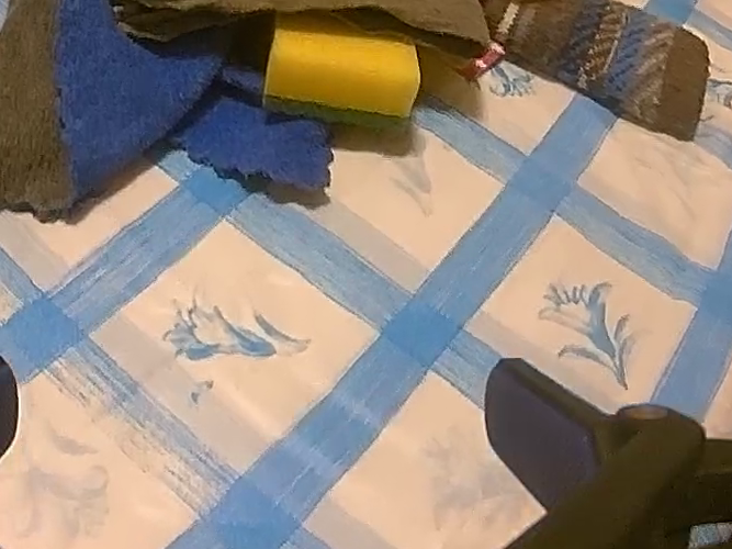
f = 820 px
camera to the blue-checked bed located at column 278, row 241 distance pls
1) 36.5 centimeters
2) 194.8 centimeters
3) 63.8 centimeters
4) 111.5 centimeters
1
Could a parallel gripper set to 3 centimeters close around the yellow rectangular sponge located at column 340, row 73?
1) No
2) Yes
1
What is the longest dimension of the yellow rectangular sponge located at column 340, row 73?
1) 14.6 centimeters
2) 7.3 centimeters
2
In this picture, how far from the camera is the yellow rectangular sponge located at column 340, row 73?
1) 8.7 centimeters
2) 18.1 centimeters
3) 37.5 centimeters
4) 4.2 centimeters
3
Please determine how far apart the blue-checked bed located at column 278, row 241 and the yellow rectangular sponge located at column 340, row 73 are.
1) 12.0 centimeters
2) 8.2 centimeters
2
